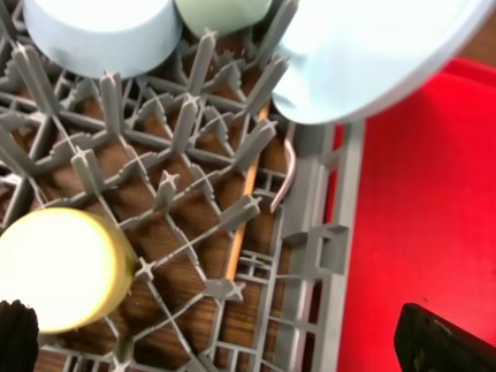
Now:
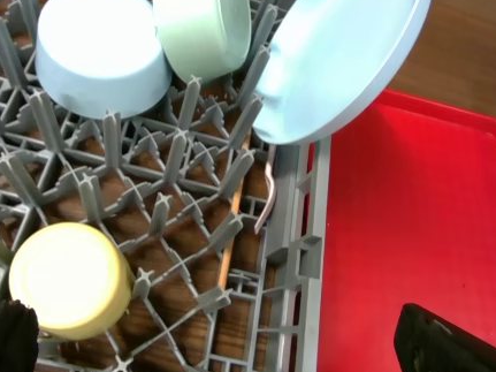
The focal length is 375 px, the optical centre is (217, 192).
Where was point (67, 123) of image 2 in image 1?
[62, 82]
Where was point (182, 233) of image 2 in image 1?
[190, 207]
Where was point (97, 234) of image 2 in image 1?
[91, 222]
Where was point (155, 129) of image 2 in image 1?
[163, 90]
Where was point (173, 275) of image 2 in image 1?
[179, 256]
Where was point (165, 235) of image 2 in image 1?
[171, 210]
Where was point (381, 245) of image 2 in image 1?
[407, 227]
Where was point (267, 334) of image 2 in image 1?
[279, 321]
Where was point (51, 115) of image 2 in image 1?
[41, 74]
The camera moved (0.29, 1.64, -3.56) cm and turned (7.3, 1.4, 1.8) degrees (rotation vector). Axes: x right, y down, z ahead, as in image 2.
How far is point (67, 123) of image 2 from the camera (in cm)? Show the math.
Match in image 1: (62, 82)
Lens distortion: small
Without the rotation = (62, 82) rotated by (-7.3, -1.4, -1.8) degrees = (53, 136)
Disparity in x = 53 - 67 = -14 px
Pixels from centre = 53 - 217 = -164 px
Depth = (focal length × move right - pixels from centre × move ahead) / disparity = (375 × 0.29 - (-164) × (-3.56)) / (-14) = (108.75 - 583.84) / (-14) = -475.09 / (-14) = 33.9 cm
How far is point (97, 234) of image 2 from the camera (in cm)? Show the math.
Match in image 1: (91, 222)
Lens distortion: small
Without the rotation = (91, 222) rotated by (-7.3, -1.4, -1.8) degrees = (80, 276)
Disparity in y = 276 - 234 = 42 px
Pixels from centre = 276 - 192 = 84 px
Depth = (focal length × move down - pixels from centre × move ahead) / disparity = (375 × 1.64 - 84 × (-3.56)) / 42 = (615 - (-299.04)) / 42 = 914.04 / 42 = 21.8 cm
